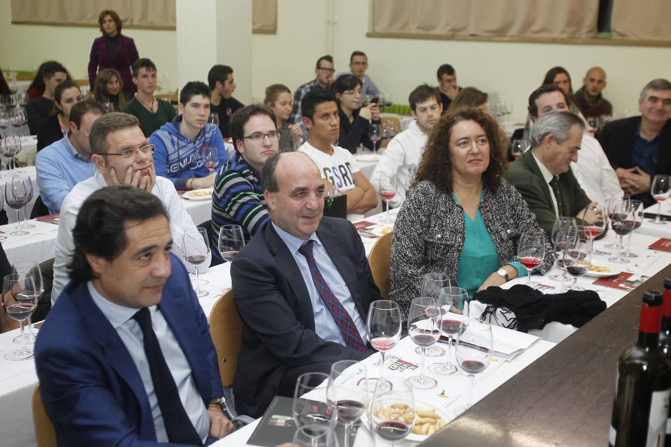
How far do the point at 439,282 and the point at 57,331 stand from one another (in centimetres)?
116

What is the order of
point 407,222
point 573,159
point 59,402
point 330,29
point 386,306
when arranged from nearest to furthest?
point 59,402, point 386,306, point 407,222, point 573,159, point 330,29

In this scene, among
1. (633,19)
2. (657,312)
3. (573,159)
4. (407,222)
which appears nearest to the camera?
(657,312)

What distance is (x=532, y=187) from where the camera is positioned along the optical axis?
10.8 ft

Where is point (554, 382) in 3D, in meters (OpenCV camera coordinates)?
(0.42, 0.31, 1.24)

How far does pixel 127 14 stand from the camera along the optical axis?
10484 millimetres

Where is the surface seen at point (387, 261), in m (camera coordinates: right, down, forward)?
(0.24, 0.17, 2.92)

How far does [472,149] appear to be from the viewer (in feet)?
9.26

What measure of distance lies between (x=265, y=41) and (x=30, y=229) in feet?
22.0

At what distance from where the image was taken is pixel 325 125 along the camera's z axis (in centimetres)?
432

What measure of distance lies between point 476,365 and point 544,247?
43.3 inches

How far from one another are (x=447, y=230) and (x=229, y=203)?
1042 millimetres

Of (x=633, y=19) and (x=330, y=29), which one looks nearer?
(x=633, y=19)

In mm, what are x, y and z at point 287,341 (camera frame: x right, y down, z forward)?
(-157, 383, 2076)

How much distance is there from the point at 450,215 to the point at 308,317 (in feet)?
2.99

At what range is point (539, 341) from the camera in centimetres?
206

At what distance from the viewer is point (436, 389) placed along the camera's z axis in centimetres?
175

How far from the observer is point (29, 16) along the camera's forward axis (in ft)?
38.1

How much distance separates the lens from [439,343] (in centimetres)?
203

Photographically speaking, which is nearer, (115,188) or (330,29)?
(115,188)

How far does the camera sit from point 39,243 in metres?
3.17

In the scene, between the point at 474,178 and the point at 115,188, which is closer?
the point at 115,188

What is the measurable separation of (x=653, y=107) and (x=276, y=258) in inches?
147
